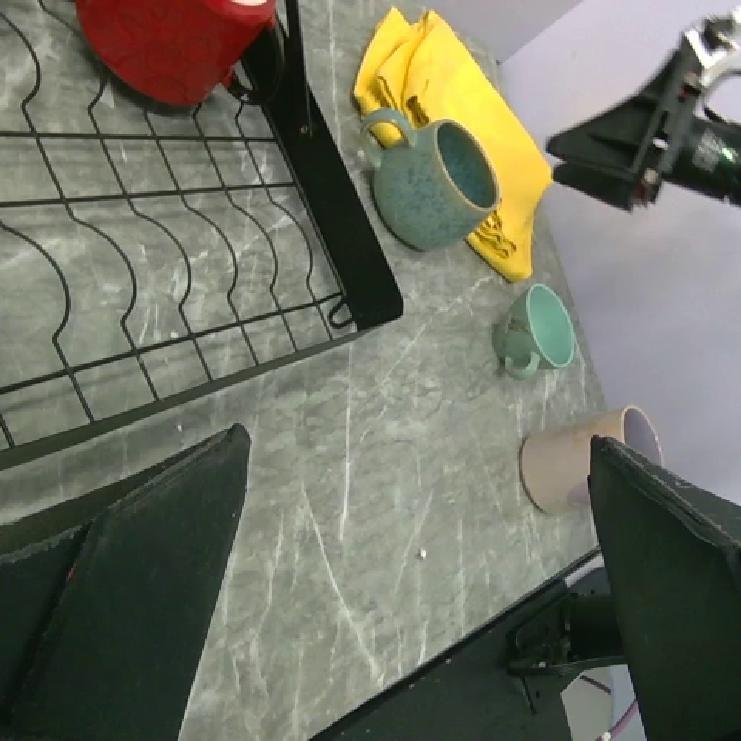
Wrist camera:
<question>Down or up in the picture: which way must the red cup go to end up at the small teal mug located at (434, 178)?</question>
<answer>Down.</answer>
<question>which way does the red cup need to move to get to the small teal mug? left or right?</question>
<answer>Right.</answer>
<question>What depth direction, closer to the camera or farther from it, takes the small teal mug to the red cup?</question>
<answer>Closer.</answer>
